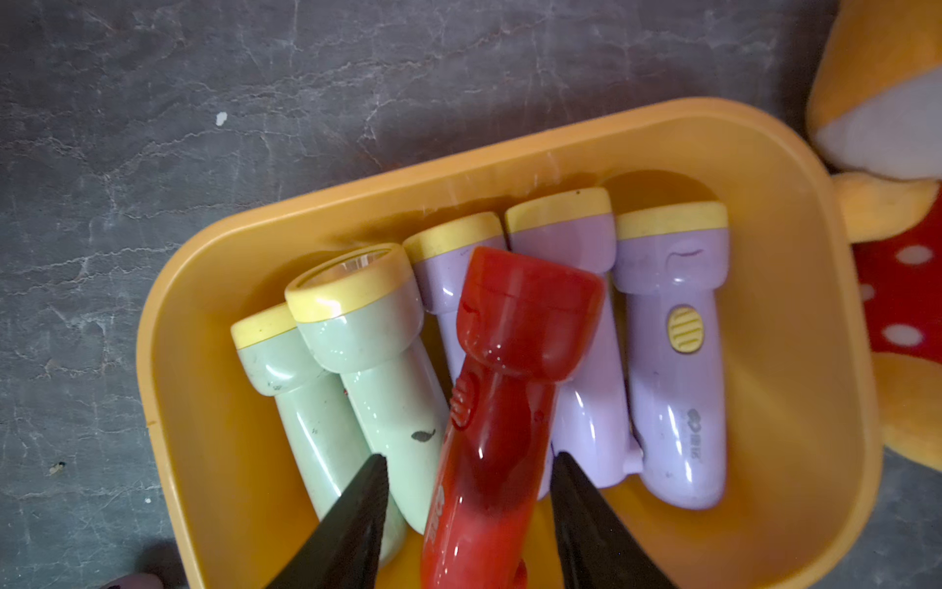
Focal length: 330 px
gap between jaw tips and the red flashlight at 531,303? Something like 0.050 m.
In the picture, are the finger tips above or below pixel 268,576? The finger tips appear above pixel 268,576 in the picture.
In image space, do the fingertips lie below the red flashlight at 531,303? Yes.
